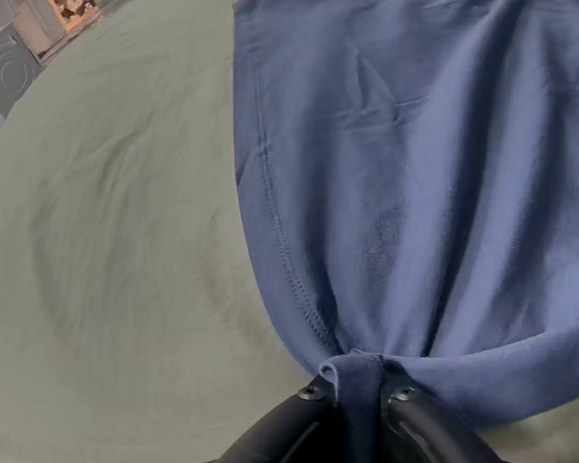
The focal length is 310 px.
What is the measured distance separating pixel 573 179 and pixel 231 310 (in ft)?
0.562

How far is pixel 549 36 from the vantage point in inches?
6.10

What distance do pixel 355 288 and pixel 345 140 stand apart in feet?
0.254

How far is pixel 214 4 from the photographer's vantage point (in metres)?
0.353

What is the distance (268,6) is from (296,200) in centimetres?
27.5

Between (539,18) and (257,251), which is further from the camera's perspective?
(539,18)

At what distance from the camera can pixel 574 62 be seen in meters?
0.136

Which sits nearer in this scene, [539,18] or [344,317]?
[344,317]

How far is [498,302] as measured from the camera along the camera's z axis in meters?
0.091

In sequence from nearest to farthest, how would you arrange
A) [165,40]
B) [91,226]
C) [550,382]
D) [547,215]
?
[550,382]
[547,215]
[91,226]
[165,40]

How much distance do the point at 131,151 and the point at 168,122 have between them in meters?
0.035

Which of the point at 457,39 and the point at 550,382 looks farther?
the point at 457,39

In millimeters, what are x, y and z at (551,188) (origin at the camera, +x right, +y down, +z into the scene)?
(116, -21, 102)

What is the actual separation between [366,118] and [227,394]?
148 mm

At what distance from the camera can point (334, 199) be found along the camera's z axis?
0.439 ft

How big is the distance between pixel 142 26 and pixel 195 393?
562 millimetres

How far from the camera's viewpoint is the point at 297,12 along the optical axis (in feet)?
0.840

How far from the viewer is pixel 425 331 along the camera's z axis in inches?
3.81

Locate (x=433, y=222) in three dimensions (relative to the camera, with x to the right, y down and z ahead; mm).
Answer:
(56, -4, 111)

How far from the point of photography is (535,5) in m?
0.193

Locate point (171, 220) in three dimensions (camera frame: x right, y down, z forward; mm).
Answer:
(-64, -6, 160)

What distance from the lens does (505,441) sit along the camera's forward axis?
0.251 ft

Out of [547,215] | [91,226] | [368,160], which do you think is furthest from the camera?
[91,226]
